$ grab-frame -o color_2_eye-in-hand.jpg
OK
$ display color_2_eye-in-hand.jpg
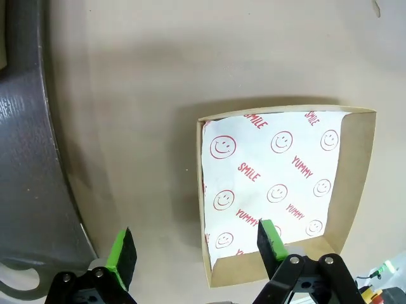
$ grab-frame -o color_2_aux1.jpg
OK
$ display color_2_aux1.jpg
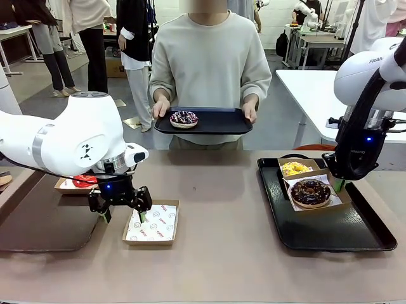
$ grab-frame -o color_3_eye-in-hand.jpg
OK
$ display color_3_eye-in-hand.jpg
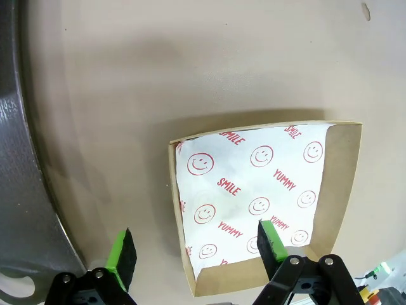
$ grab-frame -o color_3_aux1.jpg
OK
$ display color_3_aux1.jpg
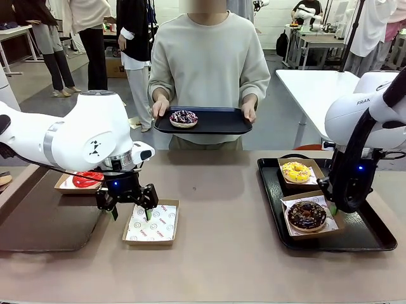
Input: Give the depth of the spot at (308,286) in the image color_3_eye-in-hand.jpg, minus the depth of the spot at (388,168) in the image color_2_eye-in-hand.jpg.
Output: -0.102 metres
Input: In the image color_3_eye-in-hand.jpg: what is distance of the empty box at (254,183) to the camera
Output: Roughly 0.171 metres
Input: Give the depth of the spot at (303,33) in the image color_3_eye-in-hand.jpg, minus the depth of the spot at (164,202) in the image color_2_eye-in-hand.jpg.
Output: -0.037 metres
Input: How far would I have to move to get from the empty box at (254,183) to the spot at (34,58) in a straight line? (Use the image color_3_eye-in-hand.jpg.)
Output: Roughly 0.185 metres
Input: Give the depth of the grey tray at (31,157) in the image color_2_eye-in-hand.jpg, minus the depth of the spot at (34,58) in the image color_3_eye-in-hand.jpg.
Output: 0.026 metres
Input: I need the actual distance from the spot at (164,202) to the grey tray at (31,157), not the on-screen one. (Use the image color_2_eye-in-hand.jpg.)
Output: Roughly 0.111 metres
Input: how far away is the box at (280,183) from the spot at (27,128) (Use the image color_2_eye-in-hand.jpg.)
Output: Roughly 0.199 metres
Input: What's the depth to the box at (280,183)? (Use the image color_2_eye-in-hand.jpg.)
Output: Roughly 0.174 metres
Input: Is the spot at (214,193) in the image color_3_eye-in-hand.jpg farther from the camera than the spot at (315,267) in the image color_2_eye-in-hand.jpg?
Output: Yes
